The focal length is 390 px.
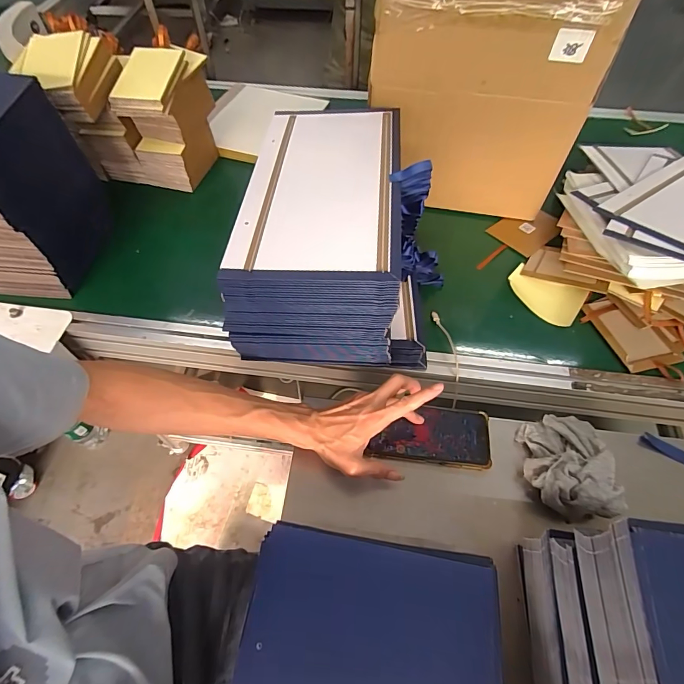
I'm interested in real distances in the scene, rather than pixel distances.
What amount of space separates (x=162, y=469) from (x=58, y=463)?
30.3 cm

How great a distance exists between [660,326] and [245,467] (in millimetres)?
1098

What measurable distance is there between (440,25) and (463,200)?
1.021 ft

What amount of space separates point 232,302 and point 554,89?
596 millimetres

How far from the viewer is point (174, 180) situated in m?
0.851

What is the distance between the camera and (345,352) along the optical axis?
0.531 metres

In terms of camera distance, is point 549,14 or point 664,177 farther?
point 664,177

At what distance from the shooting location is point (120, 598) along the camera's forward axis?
0.410m

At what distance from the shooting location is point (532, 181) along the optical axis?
74.6 centimetres

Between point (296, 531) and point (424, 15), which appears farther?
point (424, 15)

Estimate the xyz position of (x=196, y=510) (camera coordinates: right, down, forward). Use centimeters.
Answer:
(-42.8, 49.6, 115.7)

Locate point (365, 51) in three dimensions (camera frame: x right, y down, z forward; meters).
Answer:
(0.135, -1.639, 2.216)

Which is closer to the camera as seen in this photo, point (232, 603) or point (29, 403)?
point (29, 403)

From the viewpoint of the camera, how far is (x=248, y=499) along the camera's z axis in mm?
1179

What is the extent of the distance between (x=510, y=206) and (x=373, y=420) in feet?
1.881

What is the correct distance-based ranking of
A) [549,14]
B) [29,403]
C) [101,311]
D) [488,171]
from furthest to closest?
[488,171] → [101,311] → [549,14] → [29,403]

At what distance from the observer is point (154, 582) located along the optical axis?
446mm

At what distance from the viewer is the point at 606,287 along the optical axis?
685 millimetres

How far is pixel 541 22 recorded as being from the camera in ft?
1.790

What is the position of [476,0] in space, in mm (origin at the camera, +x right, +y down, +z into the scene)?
(186, -471, 542)

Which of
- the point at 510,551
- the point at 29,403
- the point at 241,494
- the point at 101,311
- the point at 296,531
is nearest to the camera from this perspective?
the point at 29,403

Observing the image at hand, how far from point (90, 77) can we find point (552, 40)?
81.1 centimetres

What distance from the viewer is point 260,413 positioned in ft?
1.524
